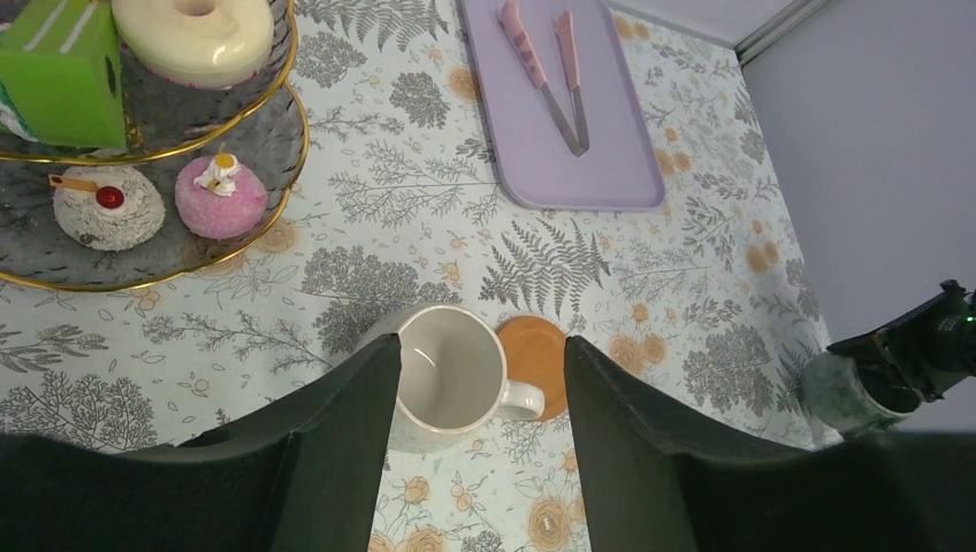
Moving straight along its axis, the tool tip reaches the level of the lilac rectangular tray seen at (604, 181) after 35.2 centimeters.
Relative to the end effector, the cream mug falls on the left.
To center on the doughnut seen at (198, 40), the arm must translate left.
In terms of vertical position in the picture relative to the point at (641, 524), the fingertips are further up.
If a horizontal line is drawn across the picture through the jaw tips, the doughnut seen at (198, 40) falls above it.
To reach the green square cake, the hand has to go left.
